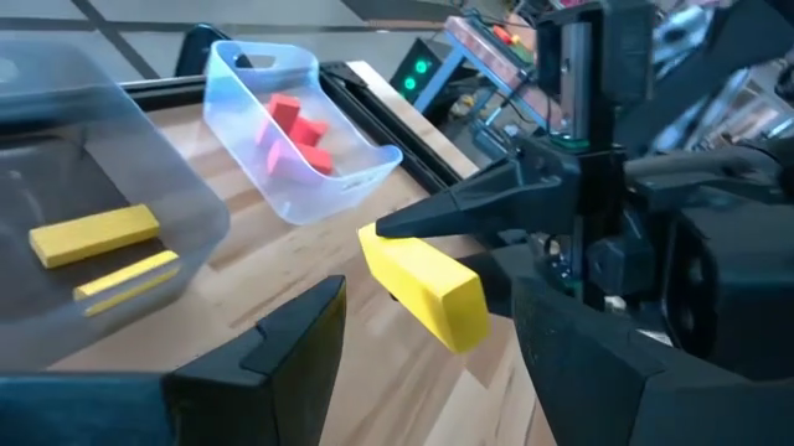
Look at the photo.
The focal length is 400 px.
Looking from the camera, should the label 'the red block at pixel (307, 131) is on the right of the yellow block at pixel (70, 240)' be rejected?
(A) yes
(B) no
(B) no
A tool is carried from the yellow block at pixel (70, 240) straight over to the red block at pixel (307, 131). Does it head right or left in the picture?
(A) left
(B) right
(B) right
